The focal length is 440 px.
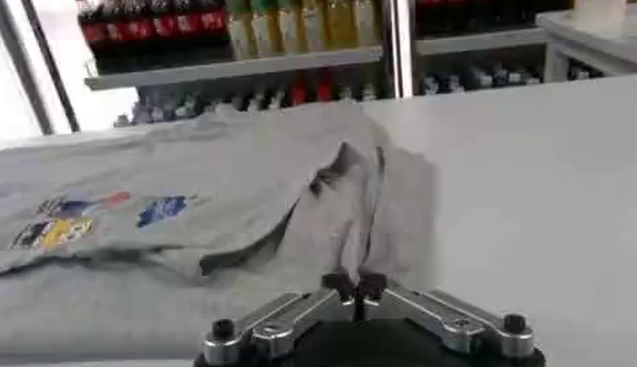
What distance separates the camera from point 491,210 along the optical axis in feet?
1.00

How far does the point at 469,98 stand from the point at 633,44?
380 mm

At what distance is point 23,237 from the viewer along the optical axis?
351mm

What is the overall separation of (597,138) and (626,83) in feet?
0.62

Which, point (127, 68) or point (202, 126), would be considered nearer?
point (202, 126)

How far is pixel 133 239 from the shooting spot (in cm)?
30.4

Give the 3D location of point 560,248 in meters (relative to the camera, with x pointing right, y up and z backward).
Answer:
(0.147, -0.039, -0.260)

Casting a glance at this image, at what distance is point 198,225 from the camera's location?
32.1 cm

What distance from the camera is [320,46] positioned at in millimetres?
1274

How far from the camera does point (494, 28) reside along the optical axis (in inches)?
47.34

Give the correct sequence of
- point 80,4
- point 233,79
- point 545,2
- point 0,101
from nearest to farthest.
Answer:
point 545,2 < point 80,4 < point 233,79 < point 0,101

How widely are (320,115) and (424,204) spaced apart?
222 millimetres

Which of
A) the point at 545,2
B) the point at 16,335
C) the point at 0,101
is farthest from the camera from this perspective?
the point at 0,101

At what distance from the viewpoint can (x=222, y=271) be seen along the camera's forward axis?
269 millimetres

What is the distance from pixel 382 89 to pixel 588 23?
623 mm

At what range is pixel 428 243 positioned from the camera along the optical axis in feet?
0.93

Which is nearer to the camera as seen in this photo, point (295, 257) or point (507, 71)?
point (295, 257)

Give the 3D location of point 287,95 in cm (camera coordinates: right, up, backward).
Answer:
(-10.0, 28.3, -144.8)

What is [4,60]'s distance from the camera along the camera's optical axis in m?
2.05

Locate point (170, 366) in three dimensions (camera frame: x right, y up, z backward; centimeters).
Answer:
(-7.3, -9.1, -22.2)

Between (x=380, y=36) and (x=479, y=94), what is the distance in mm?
774

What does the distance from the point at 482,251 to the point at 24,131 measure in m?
2.46

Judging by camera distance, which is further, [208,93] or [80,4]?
[208,93]
